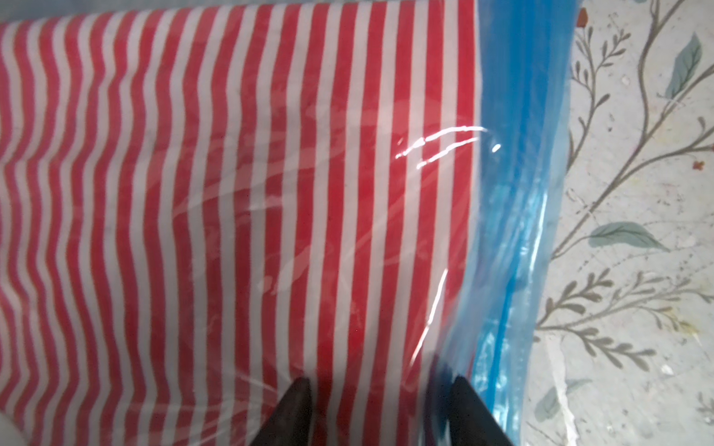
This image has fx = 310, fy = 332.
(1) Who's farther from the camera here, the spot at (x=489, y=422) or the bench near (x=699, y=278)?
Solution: The bench near (x=699, y=278).
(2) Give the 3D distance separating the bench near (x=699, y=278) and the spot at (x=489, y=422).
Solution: 107 mm.
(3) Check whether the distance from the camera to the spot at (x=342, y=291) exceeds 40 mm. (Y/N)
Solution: Y.
